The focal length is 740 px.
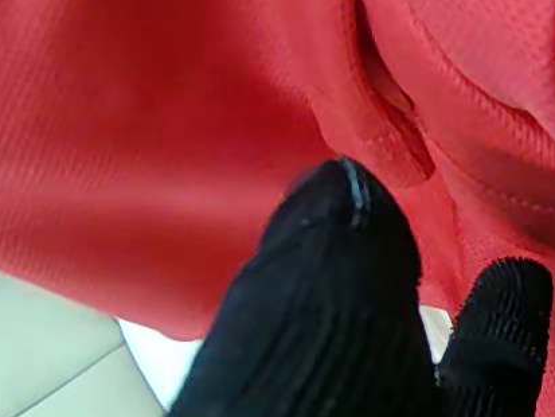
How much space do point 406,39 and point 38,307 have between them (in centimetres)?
64.1

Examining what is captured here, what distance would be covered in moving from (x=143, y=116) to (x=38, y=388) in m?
0.51

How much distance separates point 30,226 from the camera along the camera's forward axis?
197mm

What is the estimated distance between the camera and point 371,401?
0.07 metres

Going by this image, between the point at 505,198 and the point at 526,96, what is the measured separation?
0.119 feet

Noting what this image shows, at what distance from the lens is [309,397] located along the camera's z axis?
6.4 centimetres

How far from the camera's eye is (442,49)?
0.367 ft

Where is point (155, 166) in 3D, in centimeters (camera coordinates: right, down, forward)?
(-2.6, -0.9, 18.6)

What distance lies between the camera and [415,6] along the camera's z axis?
0.354 feet

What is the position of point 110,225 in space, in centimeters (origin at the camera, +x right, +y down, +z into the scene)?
(-3.7, 0.4, 19.7)

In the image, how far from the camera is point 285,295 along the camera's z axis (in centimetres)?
7.3

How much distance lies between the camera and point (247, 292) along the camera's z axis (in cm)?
7.6

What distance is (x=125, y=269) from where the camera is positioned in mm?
203

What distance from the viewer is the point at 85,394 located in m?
0.64

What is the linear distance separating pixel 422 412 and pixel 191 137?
126 mm

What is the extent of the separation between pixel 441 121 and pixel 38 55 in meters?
0.09

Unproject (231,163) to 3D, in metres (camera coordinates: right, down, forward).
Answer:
(-0.009, -0.010, 0.188)
